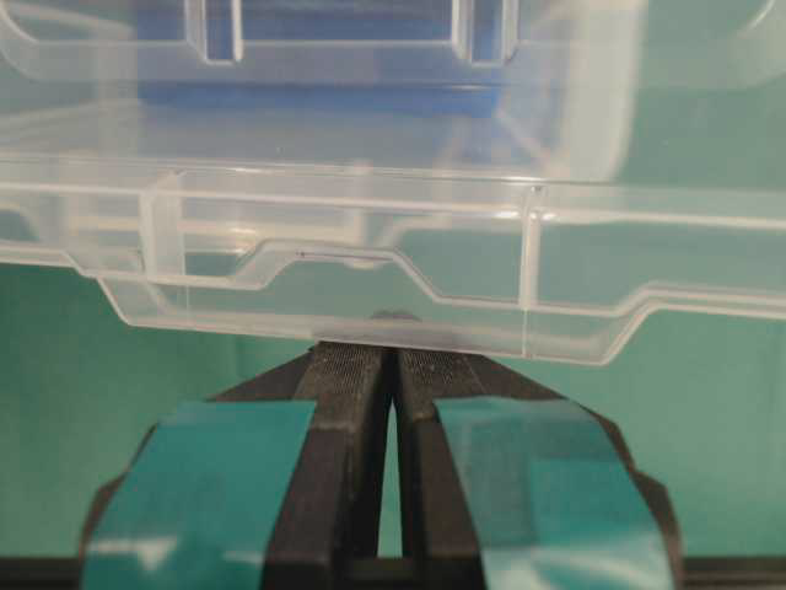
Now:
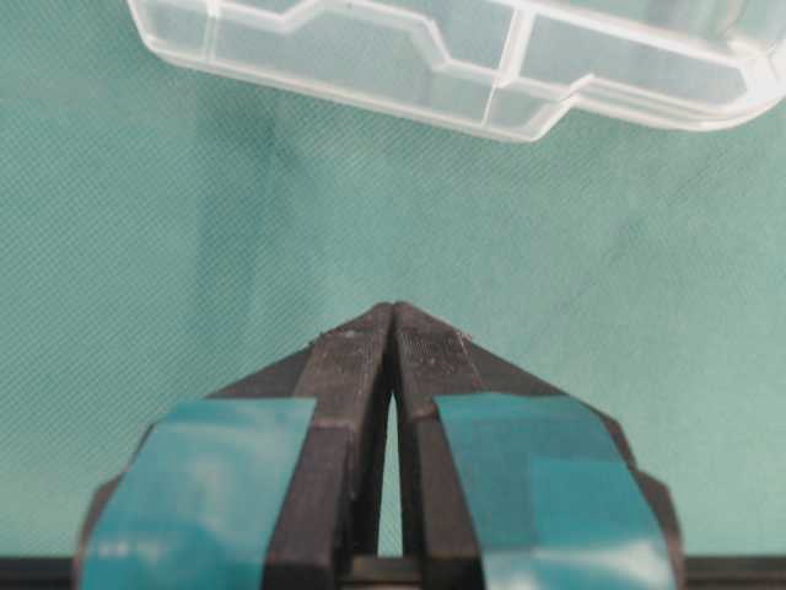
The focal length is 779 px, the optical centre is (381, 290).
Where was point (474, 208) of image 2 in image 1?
out of view
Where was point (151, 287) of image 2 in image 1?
[732, 367]
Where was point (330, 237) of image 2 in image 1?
out of view
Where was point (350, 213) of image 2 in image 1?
out of view
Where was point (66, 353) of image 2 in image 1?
[685, 405]
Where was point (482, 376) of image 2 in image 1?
on the gripper
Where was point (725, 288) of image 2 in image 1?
out of view
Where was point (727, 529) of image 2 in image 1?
out of view
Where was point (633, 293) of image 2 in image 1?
out of view
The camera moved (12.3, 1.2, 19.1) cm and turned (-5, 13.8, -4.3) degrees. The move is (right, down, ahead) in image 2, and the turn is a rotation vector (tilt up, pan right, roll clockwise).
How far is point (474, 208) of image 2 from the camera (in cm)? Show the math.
In image 1: out of view, so can't triangulate
Estimated depth ≈ 19.2 cm
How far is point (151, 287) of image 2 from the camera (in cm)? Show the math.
In image 1: (732, 367)
Lens distortion: small
With the camera's turn undone = (732, 367) rotated by (5, -13.8, 4.3) degrees = (520, 313)
Disparity in x = 520 - 151 = 369 px
Pixels from centre = 520 - 381 = 139 px
Depth = (focal length · move right - pixels from centre · move ahead) / disparity = (779 · 12.3 - 139 · 19.1) / 369 = (9581.7 - 2654.9) / 369 = 6926.8 / 369 = 18.8 cm
